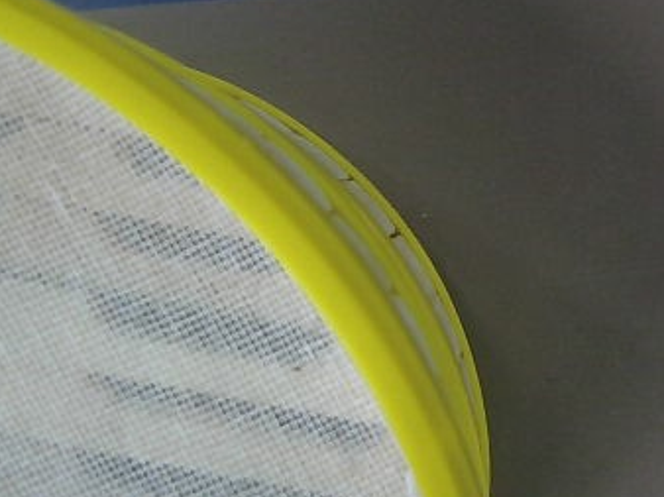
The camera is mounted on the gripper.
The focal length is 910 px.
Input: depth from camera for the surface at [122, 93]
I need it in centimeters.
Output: 12.6 centimeters.
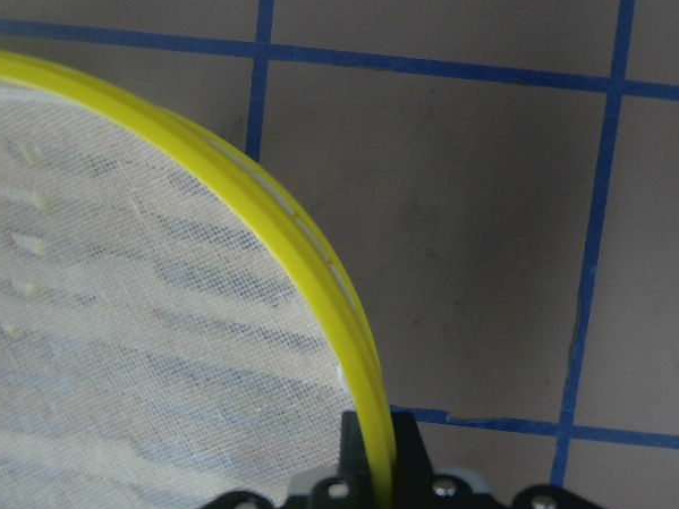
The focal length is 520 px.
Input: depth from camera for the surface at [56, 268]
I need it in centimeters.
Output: 16.0 centimeters.
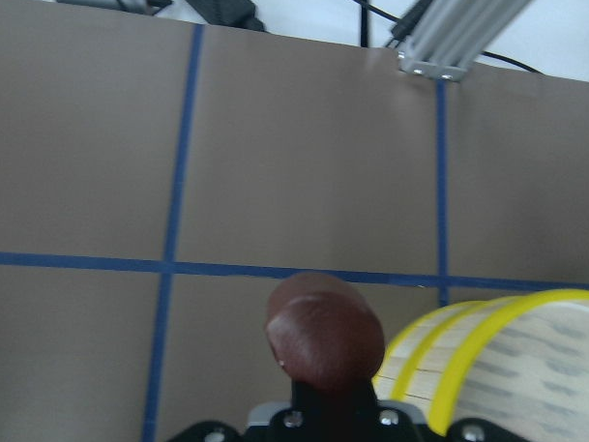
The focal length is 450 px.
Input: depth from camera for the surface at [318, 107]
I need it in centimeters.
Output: 42.3 centimeters.
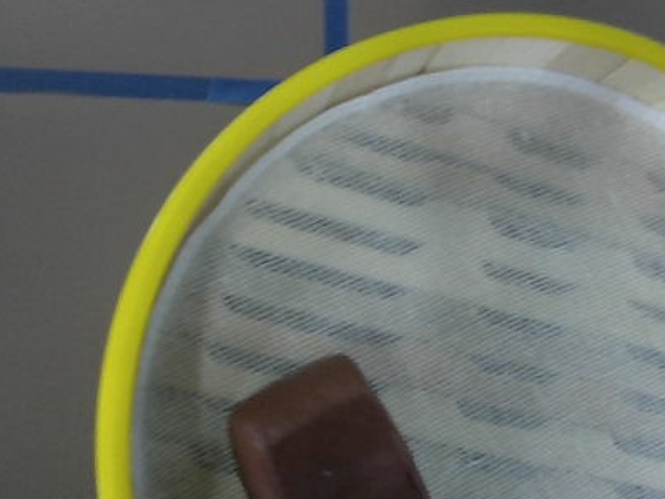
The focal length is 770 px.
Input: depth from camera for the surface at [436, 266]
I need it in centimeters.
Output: 22.3 centimeters.
